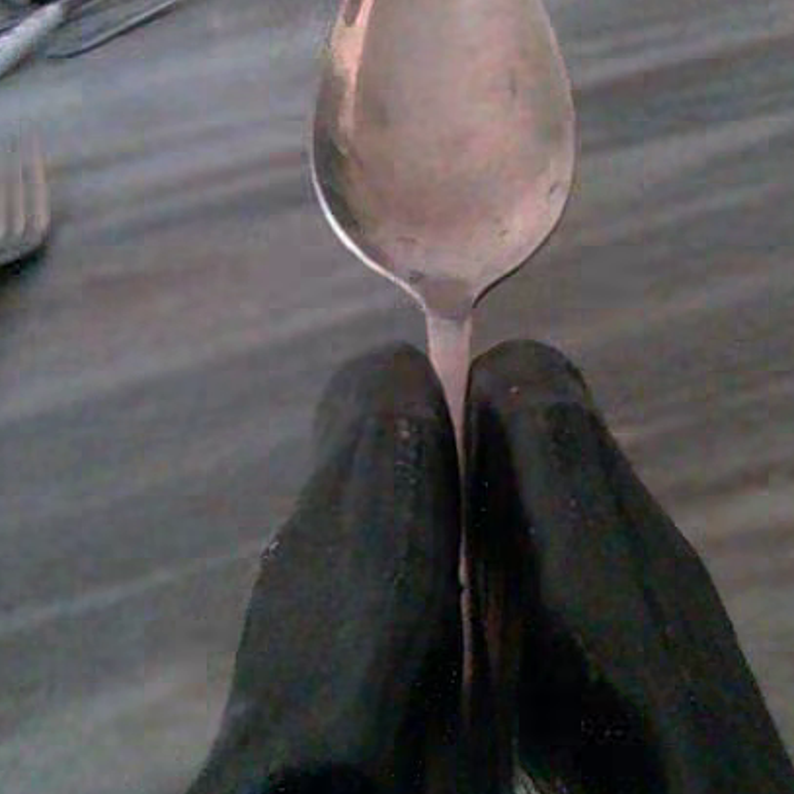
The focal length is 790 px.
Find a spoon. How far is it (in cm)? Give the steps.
Pixel: (441, 94)
Opposite edges: (312, 138), (553, 226)
Size in the image = √((553 - 312)² + (226 - 138)²) = 257 px
Actual size ≈ 4.0 cm
Distance = focal length · actual size / size in the image = 790 · 4.0 / 257 = 12.3 cm
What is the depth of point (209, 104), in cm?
26.8
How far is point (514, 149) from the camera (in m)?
0.122
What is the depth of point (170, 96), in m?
0.281
